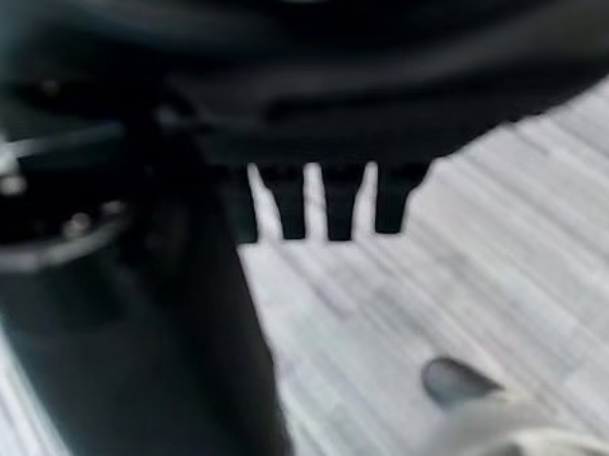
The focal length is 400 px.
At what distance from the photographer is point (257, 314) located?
99 mm

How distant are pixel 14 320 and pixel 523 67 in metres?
0.09

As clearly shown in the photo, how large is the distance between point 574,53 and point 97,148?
7.4cm

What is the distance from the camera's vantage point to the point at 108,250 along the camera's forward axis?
0.211ft

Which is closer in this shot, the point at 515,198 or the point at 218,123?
the point at 218,123

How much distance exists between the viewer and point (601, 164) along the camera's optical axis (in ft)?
2.00

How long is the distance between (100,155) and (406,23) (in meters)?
0.05

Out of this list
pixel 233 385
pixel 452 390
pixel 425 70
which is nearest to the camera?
pixel 425 70

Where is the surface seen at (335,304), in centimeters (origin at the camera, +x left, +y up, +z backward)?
(-5.1, -12.6, -65.9)

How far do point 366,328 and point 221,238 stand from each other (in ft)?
1.89

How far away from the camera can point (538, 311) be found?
565 mm

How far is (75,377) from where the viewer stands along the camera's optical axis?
69 mm

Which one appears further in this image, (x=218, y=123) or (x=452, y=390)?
(x=452, y=390)

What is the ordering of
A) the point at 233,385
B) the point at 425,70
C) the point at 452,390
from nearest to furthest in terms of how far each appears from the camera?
the point at 425,70 → the point at 233,385 → the point at 452,390

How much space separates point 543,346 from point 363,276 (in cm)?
28.0

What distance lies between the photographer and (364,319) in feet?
2.08

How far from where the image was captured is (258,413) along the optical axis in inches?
3.75

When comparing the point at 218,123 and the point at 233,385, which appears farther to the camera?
the point at 233,385

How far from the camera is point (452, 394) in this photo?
542mm

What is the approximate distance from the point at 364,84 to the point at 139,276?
0.05 metres

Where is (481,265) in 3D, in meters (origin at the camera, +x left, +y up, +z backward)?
(-0.276, -0.059, -0.609)

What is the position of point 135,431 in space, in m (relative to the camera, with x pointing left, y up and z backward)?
(0.031, -0.038, -0.077)

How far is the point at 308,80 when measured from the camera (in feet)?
0.20
